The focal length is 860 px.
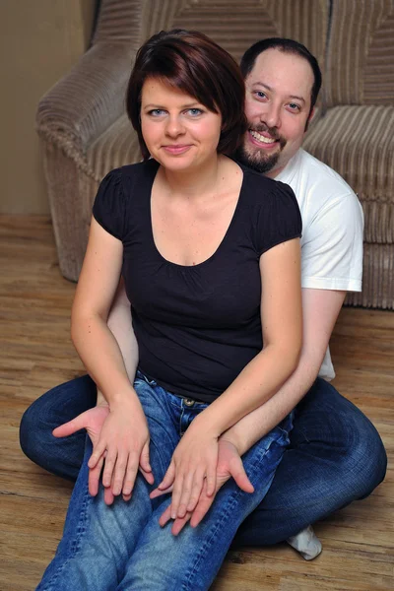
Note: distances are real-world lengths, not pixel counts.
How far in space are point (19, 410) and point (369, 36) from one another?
165 centimetres

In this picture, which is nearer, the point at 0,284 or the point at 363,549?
the point at 363,549

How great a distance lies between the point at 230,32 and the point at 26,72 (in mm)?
804

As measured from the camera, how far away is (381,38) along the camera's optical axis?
281 cm

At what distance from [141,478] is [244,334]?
321 millimetres

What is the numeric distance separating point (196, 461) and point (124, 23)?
198 centimetres

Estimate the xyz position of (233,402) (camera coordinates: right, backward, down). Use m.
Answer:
(0.06, -1.49, 0.19)

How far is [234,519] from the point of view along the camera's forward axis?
4.82 ft

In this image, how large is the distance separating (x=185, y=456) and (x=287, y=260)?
38 cm

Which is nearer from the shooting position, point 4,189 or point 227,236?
point 227,236

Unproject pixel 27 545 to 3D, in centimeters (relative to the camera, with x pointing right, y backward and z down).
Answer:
(-34, -174, 50)

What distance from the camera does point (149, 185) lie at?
5.28ft

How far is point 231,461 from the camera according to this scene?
1438 millimetres

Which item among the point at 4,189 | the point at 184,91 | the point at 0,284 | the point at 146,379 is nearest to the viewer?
the point at 184,91

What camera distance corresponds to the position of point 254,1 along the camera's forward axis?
2869 mm

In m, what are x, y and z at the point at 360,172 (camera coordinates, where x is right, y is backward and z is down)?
(0.46, -2.43, -0.35)

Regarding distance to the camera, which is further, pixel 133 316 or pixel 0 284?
pixel 0 284

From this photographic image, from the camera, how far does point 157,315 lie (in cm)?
159

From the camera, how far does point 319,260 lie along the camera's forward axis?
1.70 m

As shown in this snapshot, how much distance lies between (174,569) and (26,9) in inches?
91.2

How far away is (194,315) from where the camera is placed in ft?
5.08

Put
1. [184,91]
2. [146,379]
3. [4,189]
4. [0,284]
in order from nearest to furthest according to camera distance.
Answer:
[184,91] → [146,379] → [0,284] → [4,189]

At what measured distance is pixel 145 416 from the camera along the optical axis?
1.58m
